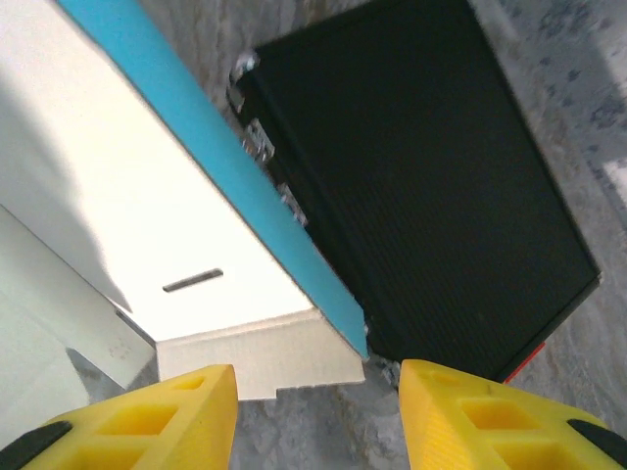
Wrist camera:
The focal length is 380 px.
- Okay, how far behind the short dark slit at (193,281) does pixel (217,101) sit (cm)?
- 13.8 centimeters.
- Checking: how far is the black case at (421,166) from my camera right now (cm)?
- Estimated at 27.5 centimeters.
- Estimate how far from the lens the box at (255,352) is. Answer in cm.
- 16.5 centimeters or so.
- closer one? pixel (459,204) / pixel (201,278)
- It's pixel (201,278).
